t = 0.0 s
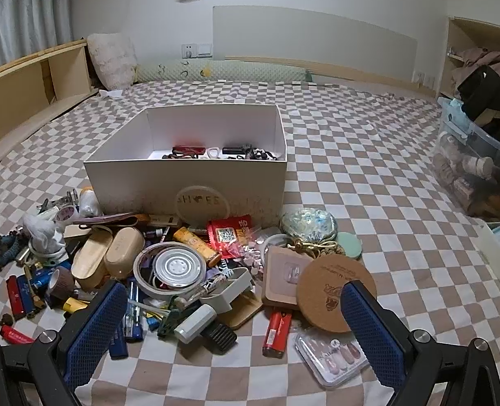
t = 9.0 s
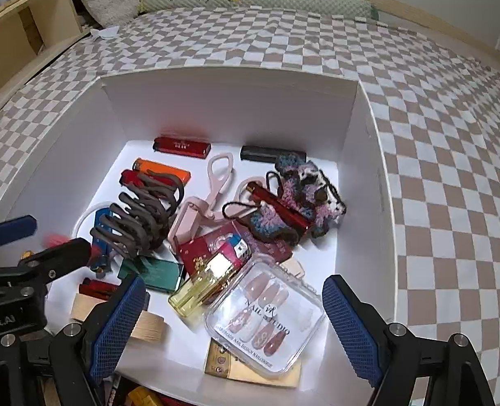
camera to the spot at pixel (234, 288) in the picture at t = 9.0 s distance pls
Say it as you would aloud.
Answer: one hundred seventy-nine millimetres
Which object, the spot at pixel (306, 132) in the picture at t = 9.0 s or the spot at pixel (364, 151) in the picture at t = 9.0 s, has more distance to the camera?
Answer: the spot at pixel (306, 132) in the picture at t = 9.0 s
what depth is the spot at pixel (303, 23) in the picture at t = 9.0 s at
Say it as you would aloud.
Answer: five hundred ninety-five millimetres
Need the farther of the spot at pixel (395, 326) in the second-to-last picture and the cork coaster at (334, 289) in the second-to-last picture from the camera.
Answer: the cork coaster at (334, 289) in the second-to-last picture
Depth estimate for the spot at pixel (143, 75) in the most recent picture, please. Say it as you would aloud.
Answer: two hundred forty-six millimetres
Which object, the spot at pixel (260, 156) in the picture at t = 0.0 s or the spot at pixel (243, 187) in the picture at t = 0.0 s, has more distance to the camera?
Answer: the spot at pixel (260, 156) in the picture at t = 0.0 s
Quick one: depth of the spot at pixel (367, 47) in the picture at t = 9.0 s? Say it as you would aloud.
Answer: five hundred sixteen millimetres
